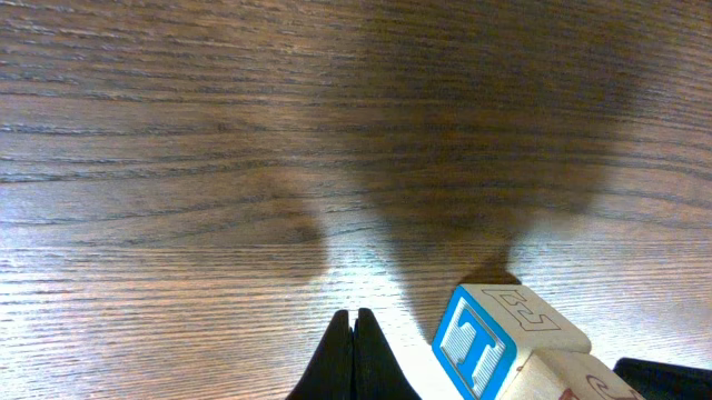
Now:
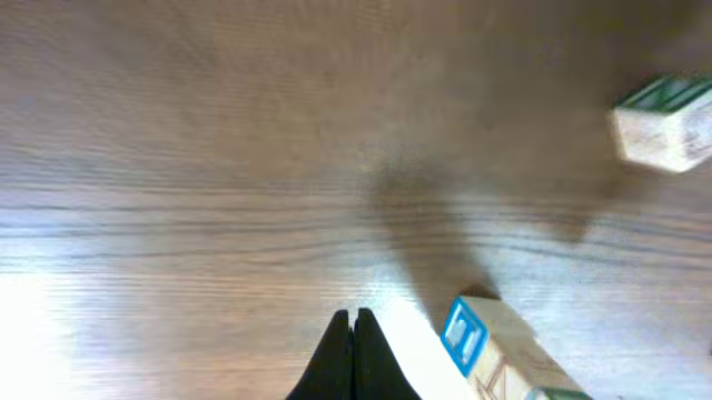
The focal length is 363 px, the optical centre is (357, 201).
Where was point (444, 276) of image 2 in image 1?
[439, 255]
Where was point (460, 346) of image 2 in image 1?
[465, 363]
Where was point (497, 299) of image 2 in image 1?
[518, 284]
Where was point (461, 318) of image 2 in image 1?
[465, 320]
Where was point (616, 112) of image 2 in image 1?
out of view
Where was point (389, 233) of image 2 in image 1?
[349, 186]
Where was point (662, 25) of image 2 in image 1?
out of view
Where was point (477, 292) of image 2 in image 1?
[488, 278]
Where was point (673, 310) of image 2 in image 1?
out of view
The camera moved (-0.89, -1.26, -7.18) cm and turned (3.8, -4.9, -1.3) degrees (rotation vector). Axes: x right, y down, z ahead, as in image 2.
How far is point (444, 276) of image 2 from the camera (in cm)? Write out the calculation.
Match in image 1: (439, 255)
Lens distortion: small
Without the rotation = (439, 255) rotated by (-3.8, 4.9, 1.3) degrees = (472, 284)
Disparity in x = 472 − 444 = 28 px
Pixels from centre = 472 − 357 = 115 px
Depth = (focal length × move right − pixels from centre × move ahead) ÷ disparity = (363 × (-0.89) − 115 × (-7.18)) ÷ 28 = (-323.07 − (-825.7)) ÷ 28 = 502.63 ÷ 28 = 18.0 cm
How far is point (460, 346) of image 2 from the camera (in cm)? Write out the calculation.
Match in image 1: (465, 363)
Lens distortion: small
Without the rotation = (465, 363) rotated by (-3.8, 4.9, 1.3) degrees = (500, 401)
Disparity in y = 401 − 346 = 55 px
Pixels from centre = 401 − 201 = 200 px
Depth = (focal length × move down − pixels from centre × move ahead) ÷ disparity = (363 × (-1.26) − 200 × (-7.18)) ÷ 55 = (-457.38 − (-1436)) ÷ 55 = 978.62 ÷ 55 = 17.8 cm
